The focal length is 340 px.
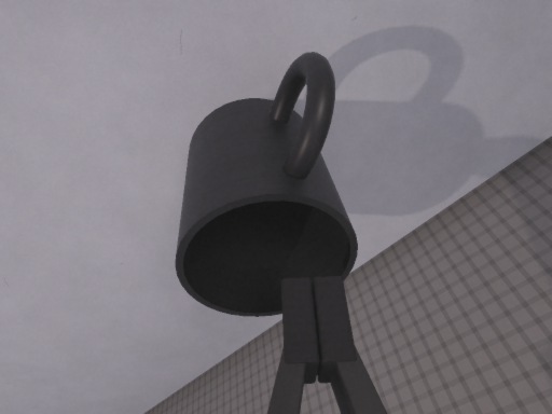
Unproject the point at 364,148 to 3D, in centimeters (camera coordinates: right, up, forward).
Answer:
(5.3, 3.5, 20.4)

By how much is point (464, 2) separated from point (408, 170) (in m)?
0.09

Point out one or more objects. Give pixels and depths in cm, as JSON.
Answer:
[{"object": "mug", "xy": [257, 171], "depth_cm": 12.6}]

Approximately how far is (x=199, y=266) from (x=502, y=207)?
0.20 m

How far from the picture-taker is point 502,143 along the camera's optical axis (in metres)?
0.21

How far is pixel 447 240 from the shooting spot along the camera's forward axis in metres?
0.24

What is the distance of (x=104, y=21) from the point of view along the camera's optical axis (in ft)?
0.48

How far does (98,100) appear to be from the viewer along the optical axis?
6.56 inches

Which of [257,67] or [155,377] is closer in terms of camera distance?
[257,67]

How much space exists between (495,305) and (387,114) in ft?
0.42

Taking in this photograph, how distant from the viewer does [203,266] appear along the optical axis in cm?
16.0

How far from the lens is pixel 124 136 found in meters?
0.18

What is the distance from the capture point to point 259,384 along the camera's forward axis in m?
0.31

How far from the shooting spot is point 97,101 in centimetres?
16.7

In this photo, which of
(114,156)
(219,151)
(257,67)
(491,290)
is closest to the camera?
(219,151)

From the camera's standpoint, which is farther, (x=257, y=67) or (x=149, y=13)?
(x=257, y=67)

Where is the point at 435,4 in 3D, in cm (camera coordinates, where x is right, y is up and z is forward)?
(7.3, 9.3, 15.8)

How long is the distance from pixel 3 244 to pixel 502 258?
1.021 feet
